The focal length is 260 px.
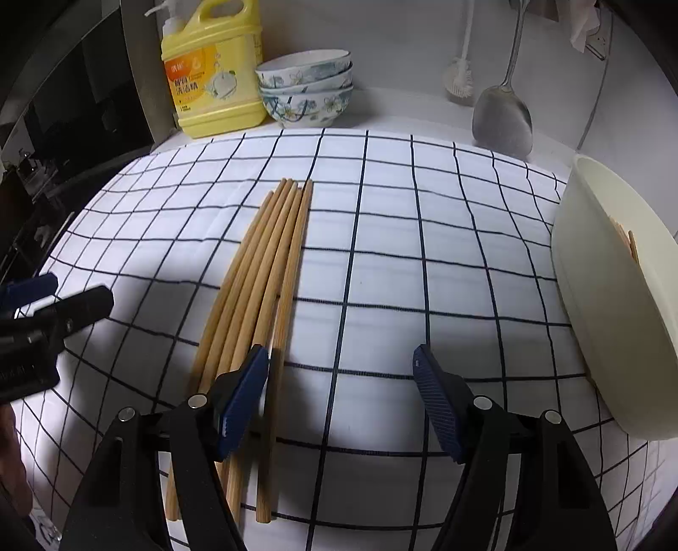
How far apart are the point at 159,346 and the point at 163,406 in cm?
3.7

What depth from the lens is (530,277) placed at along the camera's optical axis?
157 mm

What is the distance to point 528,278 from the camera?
0.156 metres

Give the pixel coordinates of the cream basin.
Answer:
[606,297]

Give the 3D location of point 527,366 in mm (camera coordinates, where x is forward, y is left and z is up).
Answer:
(121, -111, -46)

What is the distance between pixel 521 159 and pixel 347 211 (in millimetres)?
289

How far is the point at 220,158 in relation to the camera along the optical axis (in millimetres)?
237

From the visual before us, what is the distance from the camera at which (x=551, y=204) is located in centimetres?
20.8

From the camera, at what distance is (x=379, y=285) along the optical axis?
0.498ft

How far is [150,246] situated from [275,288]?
5.05 inches

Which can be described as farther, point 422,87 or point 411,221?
point 422,87

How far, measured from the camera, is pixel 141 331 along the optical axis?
0.131 metres

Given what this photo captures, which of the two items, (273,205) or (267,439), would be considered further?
(273,205)

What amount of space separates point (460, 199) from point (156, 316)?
251 millimetres

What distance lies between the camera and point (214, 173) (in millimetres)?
225

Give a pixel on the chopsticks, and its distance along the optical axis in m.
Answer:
(271, 288), 0.147 m

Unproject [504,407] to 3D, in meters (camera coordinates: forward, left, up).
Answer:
(0.109, -0.088, -0.064)

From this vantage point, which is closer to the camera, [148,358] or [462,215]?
[148,358]

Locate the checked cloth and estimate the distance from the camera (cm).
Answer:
(382, 237), 17.3 cm

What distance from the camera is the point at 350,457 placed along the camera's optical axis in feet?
0.328
